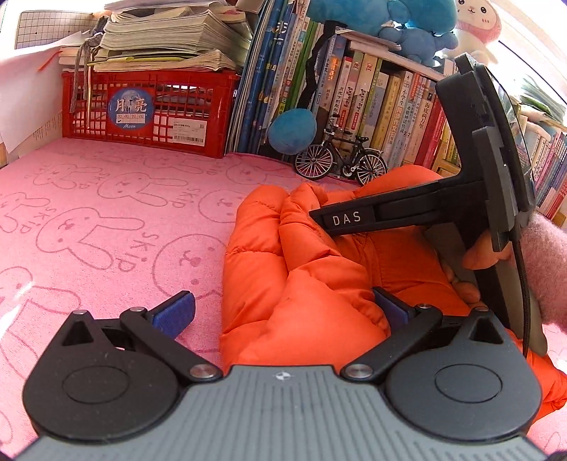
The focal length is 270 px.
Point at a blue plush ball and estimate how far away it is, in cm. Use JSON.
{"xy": [292, 132], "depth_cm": 36.6}
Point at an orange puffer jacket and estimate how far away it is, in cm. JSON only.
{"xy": [298, 298], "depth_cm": 10.0}
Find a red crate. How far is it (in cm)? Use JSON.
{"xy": [184, 95], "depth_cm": 35.3}
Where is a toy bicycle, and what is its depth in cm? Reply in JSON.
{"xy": [314, 162], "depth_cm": 40.1}
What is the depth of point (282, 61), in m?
0.34
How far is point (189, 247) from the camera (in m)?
0.20
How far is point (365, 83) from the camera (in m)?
0.38
